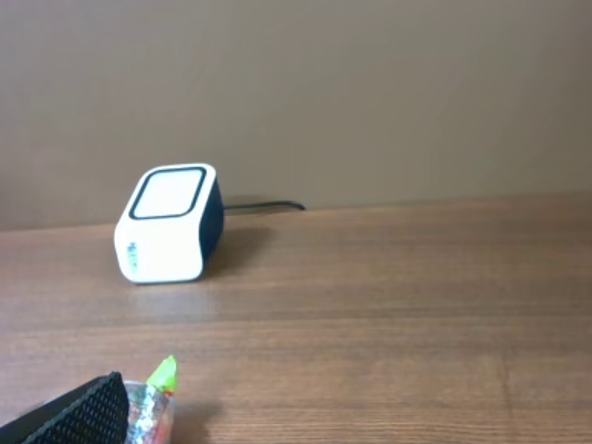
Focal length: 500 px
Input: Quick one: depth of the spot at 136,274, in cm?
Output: About 53.5 centimeters.
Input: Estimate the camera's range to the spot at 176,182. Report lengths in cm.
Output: 56.6 centimeters from the camera.
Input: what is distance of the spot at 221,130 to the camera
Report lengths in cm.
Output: I'd estimate 62.3 centimeters.
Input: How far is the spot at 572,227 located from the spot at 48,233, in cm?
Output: My estimate is 66.0 centimeters.
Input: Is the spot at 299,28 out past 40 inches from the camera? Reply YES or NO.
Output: NO
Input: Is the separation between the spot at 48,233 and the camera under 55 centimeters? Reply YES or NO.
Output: NO
